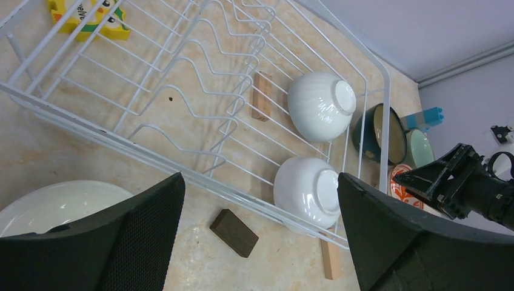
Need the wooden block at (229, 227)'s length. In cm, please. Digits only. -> 6.2
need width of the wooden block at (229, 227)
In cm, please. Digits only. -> 3.1
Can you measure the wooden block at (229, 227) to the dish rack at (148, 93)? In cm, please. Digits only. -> 18.7
